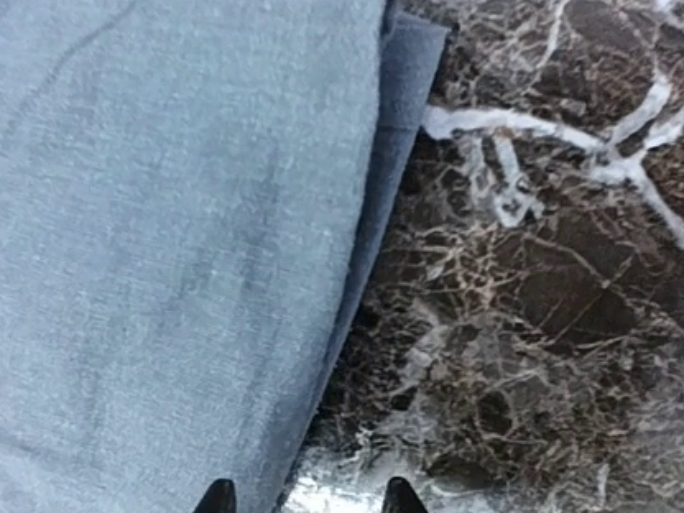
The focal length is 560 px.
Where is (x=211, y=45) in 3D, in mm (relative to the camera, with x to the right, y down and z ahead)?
(-27, -45, 111)

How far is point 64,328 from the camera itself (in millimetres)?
117

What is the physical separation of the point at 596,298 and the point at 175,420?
98 millimetres

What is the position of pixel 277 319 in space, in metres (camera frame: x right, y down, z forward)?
(-0.013, 0.013, 0.116)

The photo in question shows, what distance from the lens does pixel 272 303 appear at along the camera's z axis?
0.381 feet

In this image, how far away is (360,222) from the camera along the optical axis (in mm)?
123

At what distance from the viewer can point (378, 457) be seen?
131 millimetres

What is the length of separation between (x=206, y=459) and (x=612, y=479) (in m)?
0.10

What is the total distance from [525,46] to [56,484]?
155mm

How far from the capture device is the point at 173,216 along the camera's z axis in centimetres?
11.5

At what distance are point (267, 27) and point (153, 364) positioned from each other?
0.250ft

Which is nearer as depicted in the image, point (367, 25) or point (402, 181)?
point (367, 25)

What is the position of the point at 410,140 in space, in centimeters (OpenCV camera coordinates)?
(1.5, -2.5, 12.2)

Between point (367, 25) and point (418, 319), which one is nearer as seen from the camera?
point (367, 25)

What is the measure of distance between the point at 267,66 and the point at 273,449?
8.3 centimetres

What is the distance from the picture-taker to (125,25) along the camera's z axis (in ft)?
0.37

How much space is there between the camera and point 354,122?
110 mm

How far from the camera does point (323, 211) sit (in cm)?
11.3

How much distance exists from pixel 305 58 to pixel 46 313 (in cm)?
8.2

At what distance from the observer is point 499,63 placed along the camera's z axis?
0.12 metres
